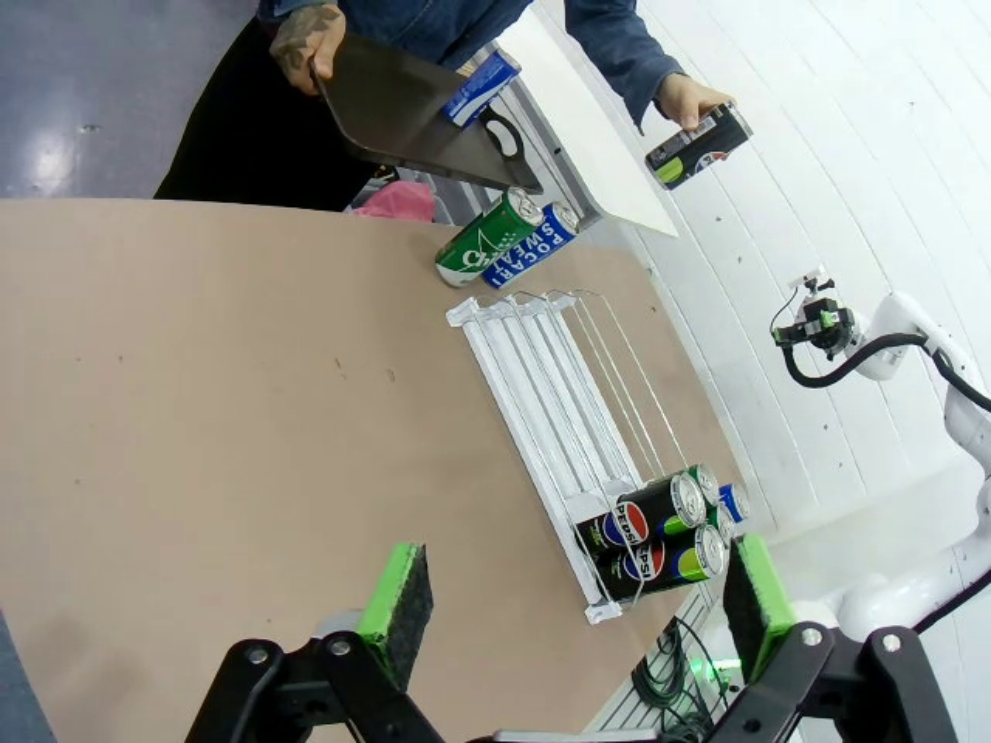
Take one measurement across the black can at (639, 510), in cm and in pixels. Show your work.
Physical size ≈ 4.9 cm
Endpoints: (634, 492), (649, 538)
Size in pixels = √((649 − 634)² + (538 − 492)²) = 48 px
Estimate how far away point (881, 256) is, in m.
1.512
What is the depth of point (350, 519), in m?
0.421
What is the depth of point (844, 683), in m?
0.082
